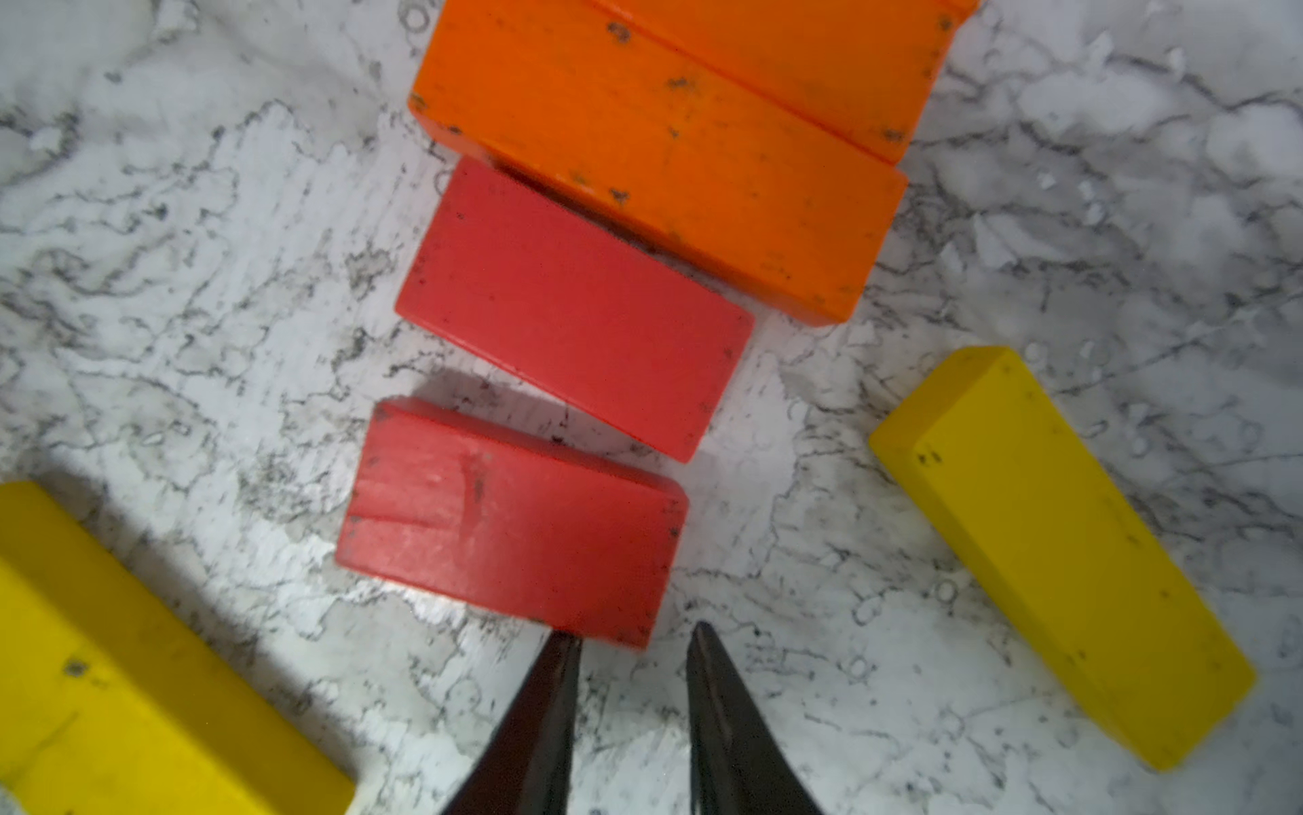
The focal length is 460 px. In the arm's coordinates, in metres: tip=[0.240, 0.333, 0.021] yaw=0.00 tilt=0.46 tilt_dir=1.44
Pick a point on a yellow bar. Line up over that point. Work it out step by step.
Yellow bar: pixel (979, 448)
Where the gripper would land: (637, 638)
Error right in the image ≈ 0.067 m
Error up in the image ≈ 0.042 m
Image right, in the arm's axes = (cos(yaw), sin(yaw)) = (cos(0.00), sin(0.00)) = (1.000, 0.000)
Image up, in the arm's axes = (-sin(yaw), cos(yaw)) = (0.000, 1.000)
Move = error right × image right + error up × image up = 0.067 × (1.000, 0.000) + 0.042 × (0.000, 1.000) = (0.067, 0.042) m
Target = tip + move = (0.240, 0.333) + (0.067, 0.042) = (0.307, 0.375) m
Length of the move = √(0.067² + 0.042²) = 0.079 m
Lined up to begin with (within 0.02 m)? 0.079 ≥ 0.02, so no
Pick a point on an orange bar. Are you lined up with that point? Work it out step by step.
Orange bar: pixel (545, 89)
Where the gripper would land: (637, 638)
Error right in the image ≈ -0.018 m
Error up in the image ≈ 0.102 m
Image right, in the arm's axes = (cos(yaw), sin(yaw)) = (cos(0.00), sin(0.00)) = (1.000, 0.000)
Image up, in the arm's axes = (-sin(yaw), cos(yaw)) = (0.000, 1.000)
Move = error right × image right + error up × image up = -0.018 × (1.000, 0.000) + 0.102 × (0.000, 1.000) = (-0.018, 0.102) m
Target = tip + move = (0.240, 0.333) + (-0.018, 0.102) = (0.222, 0.435) m
Length of the move = √((-0.018)² + 0.102²) = 0.104 m
Lined up (within 0.02 m)? 0.104 ≥ 0.02, so no
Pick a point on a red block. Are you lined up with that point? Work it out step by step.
Red block: pixel (526, 286)
Where the gripper would land: (637, 638)
Error right in the image ≈ -0.021 m
Error up in the image ≈ 0.069 m
Image right, in the arm's axes = (cos(yaw), sin(yaw)) = (cos(0.00), sin(0.00)) = (1.000, 0.000)
Image up, in the arm's axes = (-sin(yaw), cos(yaw)) = (0.000, 1.000)
Move = error right × image right + error up × image up = -0.021 × (1.000, 0.000) + 0.069 × (0.000, 1.000) = (-0.021, 0.069) m
Target = tip + move = (0.240, 0.333) + (-0.021, 0.069) = (0.219, 0.402) m
Length of the move = √((-0.021)² + 0.069²) = 0.072 m
Lined up (within 0.02 m)? 0.072 ≥ 0.02, so no
